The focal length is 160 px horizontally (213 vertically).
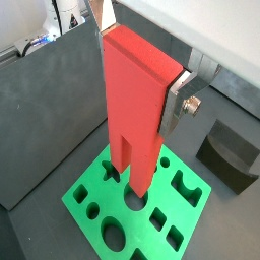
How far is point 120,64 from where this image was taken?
0.424ft

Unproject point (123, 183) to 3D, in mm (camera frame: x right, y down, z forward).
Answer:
(-8, 86, 349)

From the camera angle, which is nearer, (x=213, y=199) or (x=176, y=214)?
(x=176, y=214)

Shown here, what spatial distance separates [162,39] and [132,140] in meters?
0.53

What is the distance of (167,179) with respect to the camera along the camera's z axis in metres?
0.35

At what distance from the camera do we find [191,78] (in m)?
0.10

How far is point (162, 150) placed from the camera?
0.39m

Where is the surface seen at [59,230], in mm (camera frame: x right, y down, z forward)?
(-149, 166, 348)

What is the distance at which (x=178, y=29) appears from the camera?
0.07 m

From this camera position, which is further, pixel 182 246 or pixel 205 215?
pixel 205 215

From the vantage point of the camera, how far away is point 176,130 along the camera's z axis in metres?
0.48

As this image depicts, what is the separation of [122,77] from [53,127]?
328 mm

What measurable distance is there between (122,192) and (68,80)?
0.852ft

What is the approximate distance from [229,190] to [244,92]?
0.26m

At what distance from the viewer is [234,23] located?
0.200 feet

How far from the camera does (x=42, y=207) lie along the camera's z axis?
371 mm

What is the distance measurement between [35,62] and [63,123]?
0.414ft

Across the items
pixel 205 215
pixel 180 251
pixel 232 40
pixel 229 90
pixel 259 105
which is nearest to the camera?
pixel 232 40

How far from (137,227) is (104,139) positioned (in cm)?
21.4

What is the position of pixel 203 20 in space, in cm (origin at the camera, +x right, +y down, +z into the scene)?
(3.3, -3.5, 6.7)

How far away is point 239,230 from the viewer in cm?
35.4

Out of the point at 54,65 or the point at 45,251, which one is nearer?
the point at 45,251

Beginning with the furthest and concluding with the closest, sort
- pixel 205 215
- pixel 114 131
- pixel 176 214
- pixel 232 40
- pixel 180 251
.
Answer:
pixel 205 215, pixel 176 214, pixel 180 251, pixel 114 131, pixel 232 40
